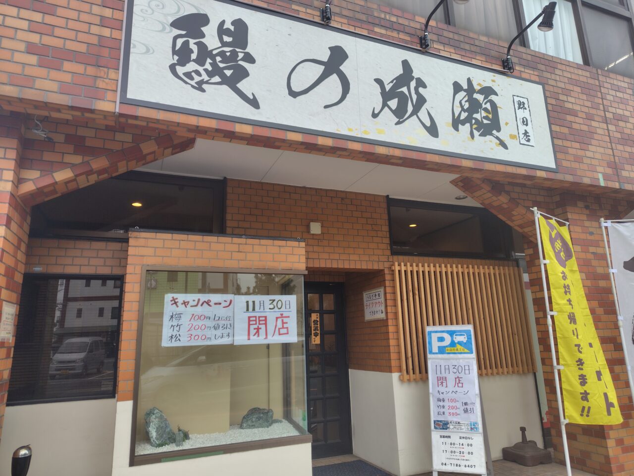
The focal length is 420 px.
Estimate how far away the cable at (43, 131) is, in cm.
266.0
